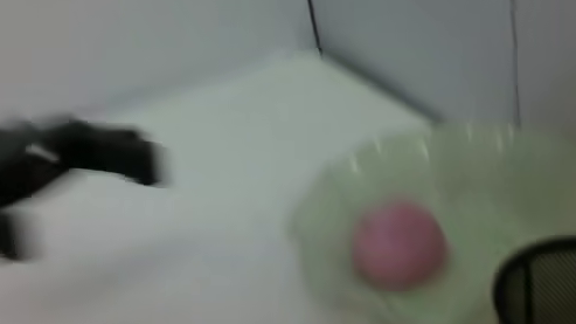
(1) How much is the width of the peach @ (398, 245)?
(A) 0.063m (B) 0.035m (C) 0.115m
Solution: A
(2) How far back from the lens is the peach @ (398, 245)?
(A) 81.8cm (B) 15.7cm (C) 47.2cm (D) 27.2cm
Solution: C
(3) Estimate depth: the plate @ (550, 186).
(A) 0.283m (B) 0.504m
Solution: B
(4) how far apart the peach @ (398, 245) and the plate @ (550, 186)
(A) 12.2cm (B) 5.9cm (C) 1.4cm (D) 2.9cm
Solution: A
